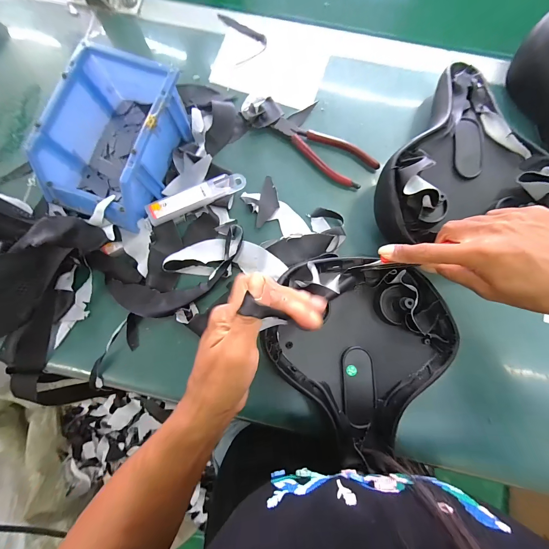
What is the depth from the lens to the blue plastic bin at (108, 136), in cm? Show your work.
Opposite edges: (148, 59), (75, 211)
Real span across the line of sight ≈ 20.1 cm
Span in pixels = √((148 − 75)² + (211 − 59)²) = 169 px
Focal length ≈ 270 px
Distance from the camera = focal length × real span ÷ span in pixels = 270 × 20.1 ÷ 169 = 32.1 cm
